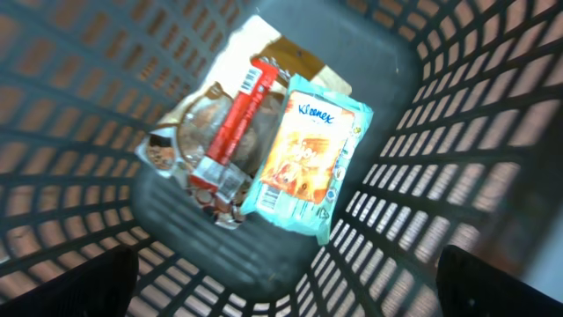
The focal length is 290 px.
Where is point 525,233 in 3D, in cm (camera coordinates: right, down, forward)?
(9.9, 3.1, 11.6)

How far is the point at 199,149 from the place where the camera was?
322 mm

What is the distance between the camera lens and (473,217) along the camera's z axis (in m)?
0.145

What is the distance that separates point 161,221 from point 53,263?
5.04 inches

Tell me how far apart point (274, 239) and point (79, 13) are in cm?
27.8

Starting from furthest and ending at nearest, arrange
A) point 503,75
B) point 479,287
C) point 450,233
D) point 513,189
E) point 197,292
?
point 197,292
point 503,75
point 450,233
point 513,189
point 479,287

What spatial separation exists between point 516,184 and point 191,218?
315mm

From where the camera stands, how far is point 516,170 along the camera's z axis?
5.34 inches

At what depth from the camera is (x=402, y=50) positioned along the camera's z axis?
1.118 ft

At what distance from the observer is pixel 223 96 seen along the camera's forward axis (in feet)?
1.112

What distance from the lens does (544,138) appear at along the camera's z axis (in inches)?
5.15

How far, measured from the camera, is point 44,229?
0.765 ft

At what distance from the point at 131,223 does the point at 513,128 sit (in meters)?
0.357

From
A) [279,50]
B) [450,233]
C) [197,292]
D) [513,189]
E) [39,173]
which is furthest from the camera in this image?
[279,50]

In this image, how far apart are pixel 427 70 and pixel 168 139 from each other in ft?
1.001

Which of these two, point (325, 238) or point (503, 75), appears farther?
point (325, 238)

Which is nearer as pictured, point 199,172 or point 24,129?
point 24,129

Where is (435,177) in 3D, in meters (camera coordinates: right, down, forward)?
(0.106, 0.013, 0.197)

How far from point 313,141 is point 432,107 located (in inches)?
5.27

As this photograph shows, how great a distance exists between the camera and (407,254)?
178mm

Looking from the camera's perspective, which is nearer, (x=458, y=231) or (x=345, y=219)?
(x=458, y=231)

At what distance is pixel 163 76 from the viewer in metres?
0.287

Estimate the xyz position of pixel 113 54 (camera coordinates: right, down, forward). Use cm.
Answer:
(-13.3, -8.3, 22.4)
